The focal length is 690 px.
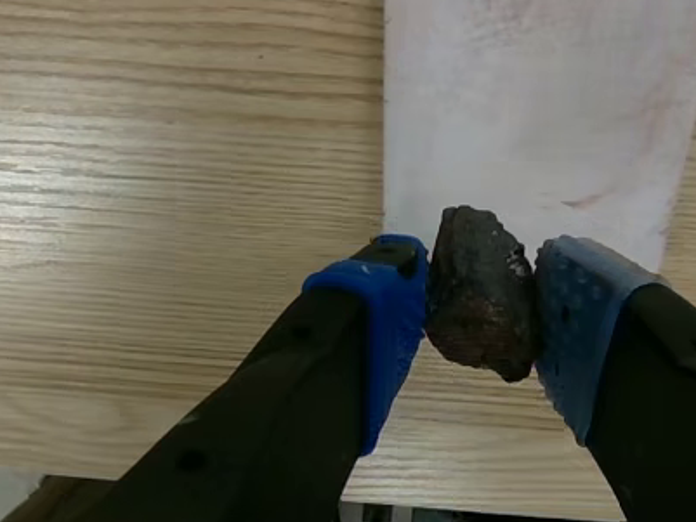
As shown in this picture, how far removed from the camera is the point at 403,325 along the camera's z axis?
0.122 meters

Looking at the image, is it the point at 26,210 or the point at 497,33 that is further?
the point at 26,210

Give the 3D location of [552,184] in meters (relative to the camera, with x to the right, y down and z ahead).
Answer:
(0.041, -0.015, 0.135)

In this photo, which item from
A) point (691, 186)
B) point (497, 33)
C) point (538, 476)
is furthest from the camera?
point (538, 476)

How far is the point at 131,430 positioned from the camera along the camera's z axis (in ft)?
0.663

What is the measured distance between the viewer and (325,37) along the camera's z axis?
13.9 centimetres

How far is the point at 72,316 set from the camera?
0.183m

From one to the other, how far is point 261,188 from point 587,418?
0.087 meters

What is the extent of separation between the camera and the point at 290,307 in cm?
10.8

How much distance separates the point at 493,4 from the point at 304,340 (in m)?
0.069

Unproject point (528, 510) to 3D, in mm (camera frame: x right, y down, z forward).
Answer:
(55, 76, 203)

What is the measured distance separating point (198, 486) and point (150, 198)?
103mm

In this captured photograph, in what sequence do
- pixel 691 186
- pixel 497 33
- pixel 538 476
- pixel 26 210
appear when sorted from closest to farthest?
pixel 497 33 → pixel 691 186 → pixel 26 210 → pixel 538 476

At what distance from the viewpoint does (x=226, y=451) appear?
3.03 inches

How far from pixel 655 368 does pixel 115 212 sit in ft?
0.410

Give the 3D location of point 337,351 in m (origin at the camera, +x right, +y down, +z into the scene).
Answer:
(-0.001, 0.013, 0.099)

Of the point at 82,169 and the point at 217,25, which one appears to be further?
the point at 82,169

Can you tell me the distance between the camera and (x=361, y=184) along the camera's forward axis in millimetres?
154

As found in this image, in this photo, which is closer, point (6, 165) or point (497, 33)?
point (497, 33)

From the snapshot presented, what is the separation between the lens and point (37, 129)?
15.8cm

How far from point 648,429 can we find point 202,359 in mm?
122

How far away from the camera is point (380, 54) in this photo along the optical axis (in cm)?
13.9
